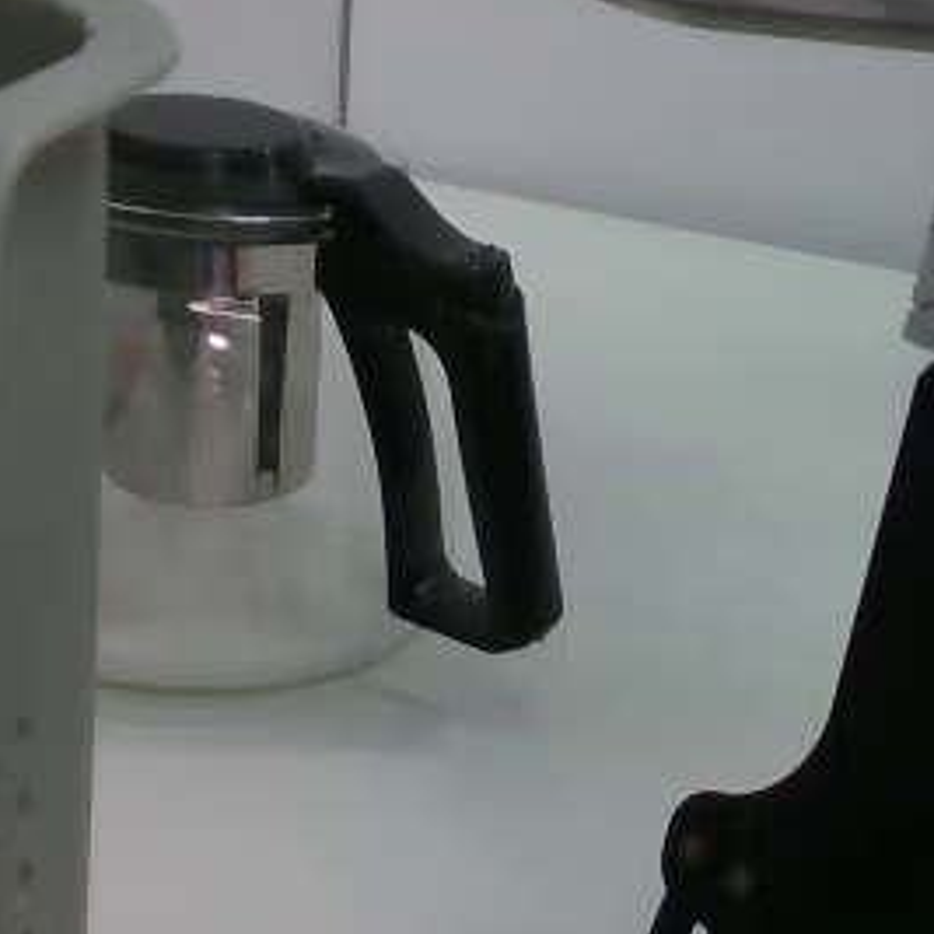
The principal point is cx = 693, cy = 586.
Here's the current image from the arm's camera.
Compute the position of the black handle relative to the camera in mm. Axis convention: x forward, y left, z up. (460, 65, 68)
